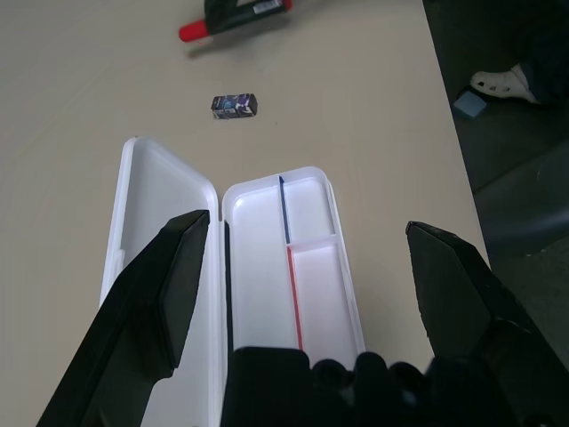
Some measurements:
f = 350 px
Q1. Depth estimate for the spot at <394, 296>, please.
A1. ~22 cm.

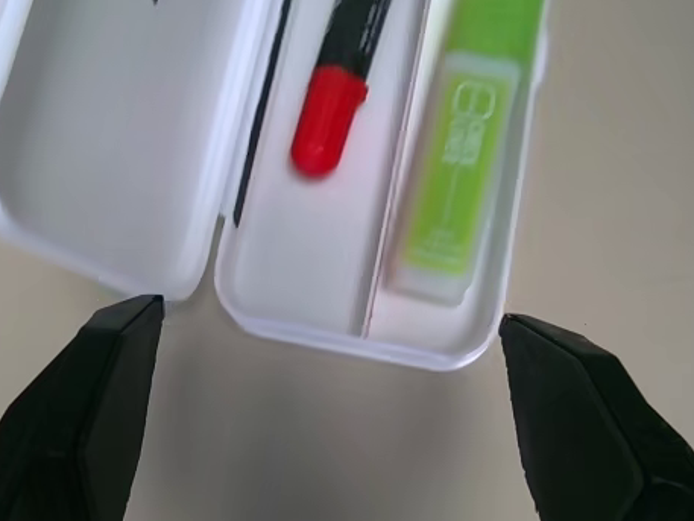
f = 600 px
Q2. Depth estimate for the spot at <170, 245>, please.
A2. ~17 cm.

